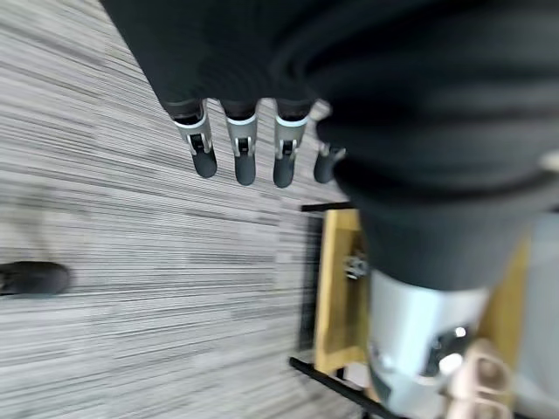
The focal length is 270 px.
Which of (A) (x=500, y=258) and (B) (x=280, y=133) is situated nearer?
(A) (x=500, y=258)

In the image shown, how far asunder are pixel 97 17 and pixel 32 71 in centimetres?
16.8

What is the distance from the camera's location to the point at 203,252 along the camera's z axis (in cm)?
71.5

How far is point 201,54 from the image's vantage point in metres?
0.067

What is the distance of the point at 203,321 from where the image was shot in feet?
2.363

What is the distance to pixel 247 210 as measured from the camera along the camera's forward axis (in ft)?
2.641

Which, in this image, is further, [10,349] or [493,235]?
[10,349]

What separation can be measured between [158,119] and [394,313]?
682 millimetres

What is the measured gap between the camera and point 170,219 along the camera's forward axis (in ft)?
2.142

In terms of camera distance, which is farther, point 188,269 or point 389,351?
point 188,269

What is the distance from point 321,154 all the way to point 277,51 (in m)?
0.078

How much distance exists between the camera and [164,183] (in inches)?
25.14

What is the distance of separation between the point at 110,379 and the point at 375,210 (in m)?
0.719

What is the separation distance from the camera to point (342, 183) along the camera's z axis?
0.241ft

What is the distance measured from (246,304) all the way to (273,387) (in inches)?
12.33

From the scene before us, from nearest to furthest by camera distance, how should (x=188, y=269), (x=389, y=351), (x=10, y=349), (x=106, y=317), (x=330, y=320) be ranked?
(x=389, y=351)
(x=10, y=349)
(x=106, y=317)
(x=188, y=269)
(x=330, y=320)

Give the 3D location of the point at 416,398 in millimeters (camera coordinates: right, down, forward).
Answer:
(51, 68, 108)

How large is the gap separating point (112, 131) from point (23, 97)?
14.1cm

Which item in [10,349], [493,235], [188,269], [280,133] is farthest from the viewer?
[188,269]

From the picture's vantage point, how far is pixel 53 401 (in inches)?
19.97

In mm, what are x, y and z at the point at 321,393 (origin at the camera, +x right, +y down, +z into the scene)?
(139, 652, 1069)

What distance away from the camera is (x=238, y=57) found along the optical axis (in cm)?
6.6

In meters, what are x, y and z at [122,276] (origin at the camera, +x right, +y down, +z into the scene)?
(-0.352, 0.107, 0.587)
